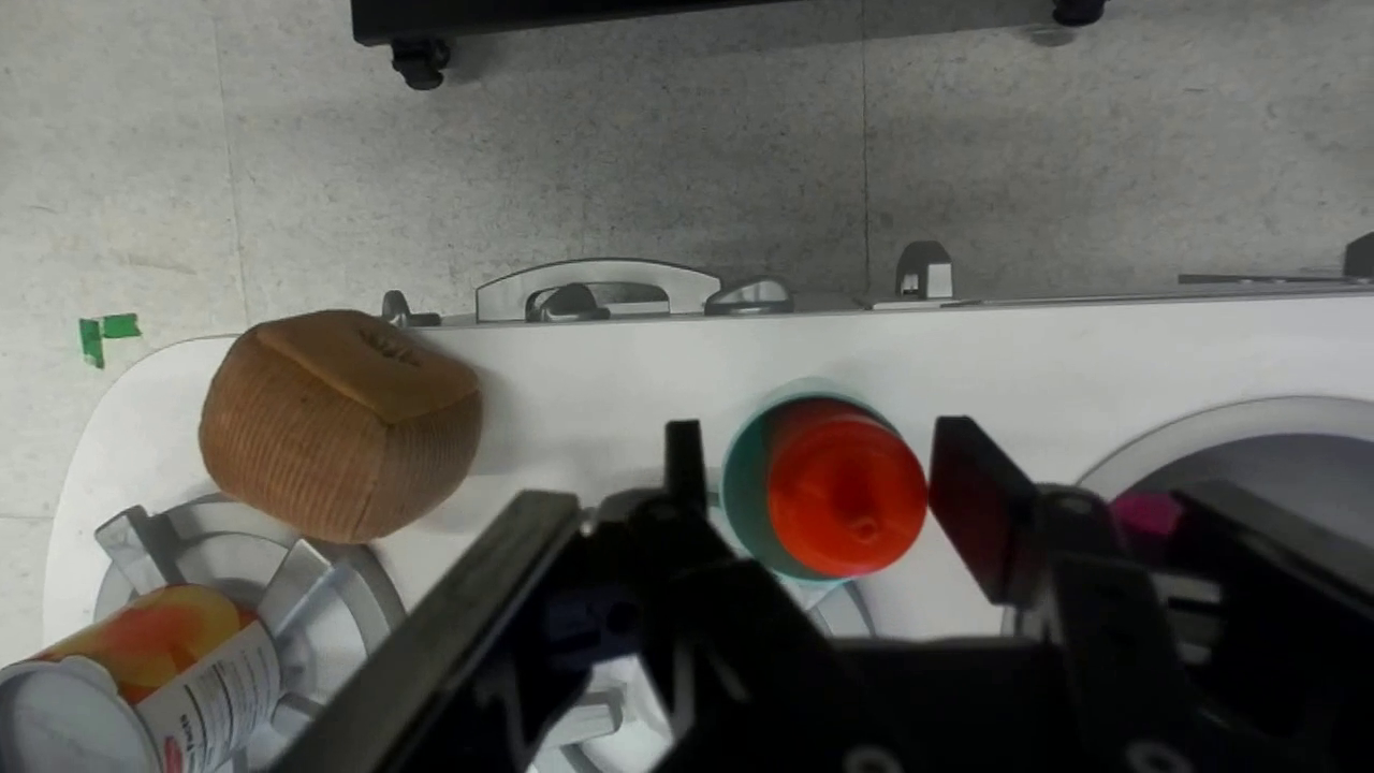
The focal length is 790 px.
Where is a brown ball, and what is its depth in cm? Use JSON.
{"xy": [341, 425], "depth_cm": 21.5}
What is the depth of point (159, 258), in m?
0.804
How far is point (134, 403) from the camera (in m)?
0.307
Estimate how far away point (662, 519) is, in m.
0.120
